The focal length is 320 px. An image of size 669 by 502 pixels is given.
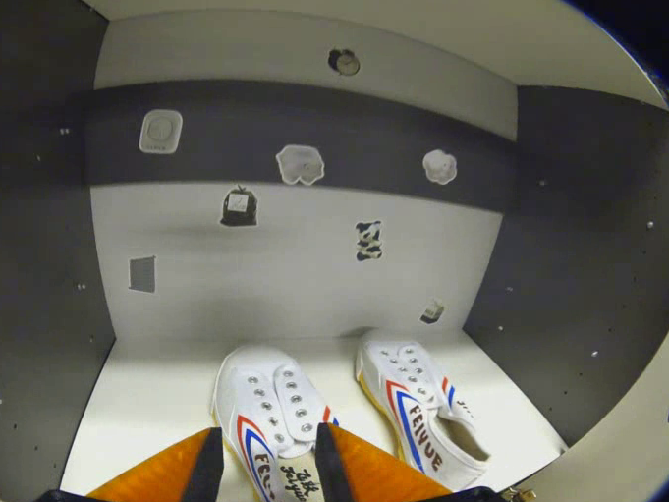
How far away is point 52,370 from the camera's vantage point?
15.0 centimetres

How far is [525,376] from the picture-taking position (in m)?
0.33

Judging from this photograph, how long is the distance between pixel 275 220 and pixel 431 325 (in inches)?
11.41

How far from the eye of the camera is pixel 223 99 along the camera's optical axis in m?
0.25

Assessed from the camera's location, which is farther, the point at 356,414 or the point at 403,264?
the point at 403,264

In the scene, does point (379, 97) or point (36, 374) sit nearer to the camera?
point (36, 374)

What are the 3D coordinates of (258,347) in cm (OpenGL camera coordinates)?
(-7.5, -11.1, -29.9)

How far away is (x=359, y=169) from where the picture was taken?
31.6 cm

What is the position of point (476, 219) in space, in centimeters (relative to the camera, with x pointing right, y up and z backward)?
(19.1, 5.2, -38.9)

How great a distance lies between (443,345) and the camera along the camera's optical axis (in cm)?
41.7

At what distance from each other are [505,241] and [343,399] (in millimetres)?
318

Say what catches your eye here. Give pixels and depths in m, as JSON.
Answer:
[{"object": "shelf", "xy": [142, 415], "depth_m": 0.210}]

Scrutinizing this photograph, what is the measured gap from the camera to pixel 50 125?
146 mm

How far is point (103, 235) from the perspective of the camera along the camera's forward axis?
25.7cm

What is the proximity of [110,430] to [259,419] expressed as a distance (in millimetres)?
145

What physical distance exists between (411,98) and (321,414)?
0.36 meters

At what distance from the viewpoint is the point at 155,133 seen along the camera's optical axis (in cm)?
24.0
